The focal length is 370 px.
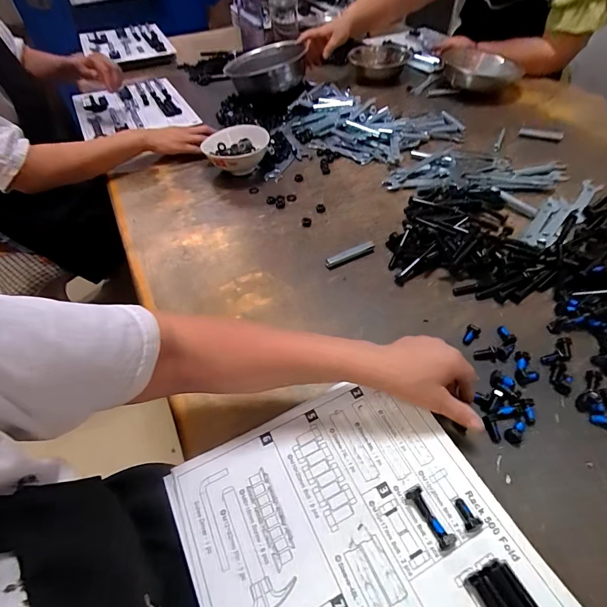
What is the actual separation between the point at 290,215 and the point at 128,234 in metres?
0.30

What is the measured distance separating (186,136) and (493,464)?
2.721 feet

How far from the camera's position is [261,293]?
0.57 meters

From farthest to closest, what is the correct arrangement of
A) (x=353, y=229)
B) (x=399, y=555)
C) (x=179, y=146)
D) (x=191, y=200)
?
1. (x=179, y=146)
2. (x=191, y=200)
3. (x=353, y=229)
4. (x=399, y=555)

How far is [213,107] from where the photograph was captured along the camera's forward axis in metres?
1.01

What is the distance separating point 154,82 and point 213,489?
3.917 feet

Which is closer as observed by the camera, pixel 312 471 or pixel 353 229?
pixel 312 471

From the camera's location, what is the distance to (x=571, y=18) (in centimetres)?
101.2

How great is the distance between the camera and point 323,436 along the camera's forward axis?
39.7 centimetres

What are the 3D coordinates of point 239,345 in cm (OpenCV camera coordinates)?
(-6.0, 3.9, 34.0)

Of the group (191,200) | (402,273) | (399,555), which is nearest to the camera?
(399,555)

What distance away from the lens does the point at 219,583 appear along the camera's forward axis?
319mm

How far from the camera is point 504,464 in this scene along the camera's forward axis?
39.1 centimetres

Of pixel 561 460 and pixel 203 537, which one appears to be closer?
pixel 203 537

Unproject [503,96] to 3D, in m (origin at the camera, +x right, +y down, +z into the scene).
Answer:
(0.549, -0.568, 1.000)

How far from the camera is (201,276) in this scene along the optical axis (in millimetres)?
588

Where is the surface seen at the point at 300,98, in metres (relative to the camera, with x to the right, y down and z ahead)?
(-0.007, -0.538, 0.959)

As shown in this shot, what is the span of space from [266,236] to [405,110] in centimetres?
68.5

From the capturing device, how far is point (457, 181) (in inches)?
28.86

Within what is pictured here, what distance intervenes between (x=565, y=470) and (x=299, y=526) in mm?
289

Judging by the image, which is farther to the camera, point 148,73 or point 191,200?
point 148,73

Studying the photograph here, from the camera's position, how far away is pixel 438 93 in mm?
1035

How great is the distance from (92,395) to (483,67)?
133.7 cm
